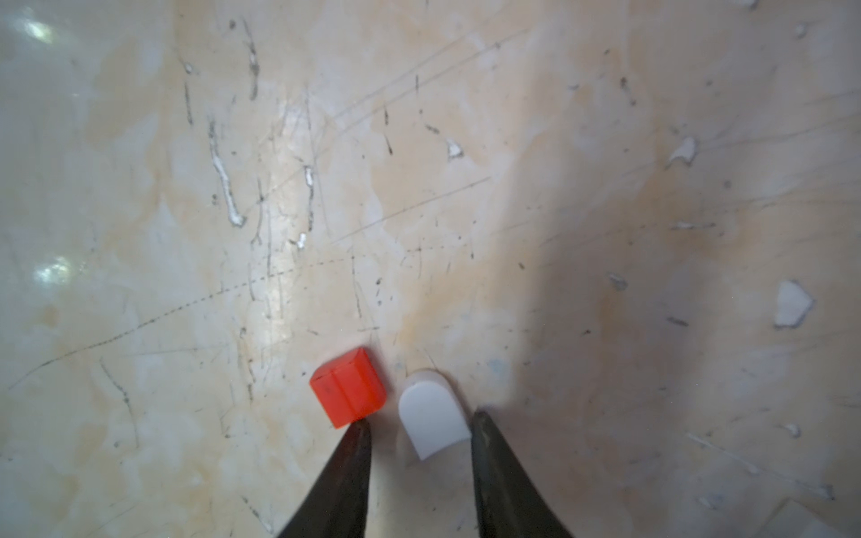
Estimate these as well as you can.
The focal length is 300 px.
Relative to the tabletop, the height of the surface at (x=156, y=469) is 0.0 cm.
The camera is 8.5 cm above the tabletop.
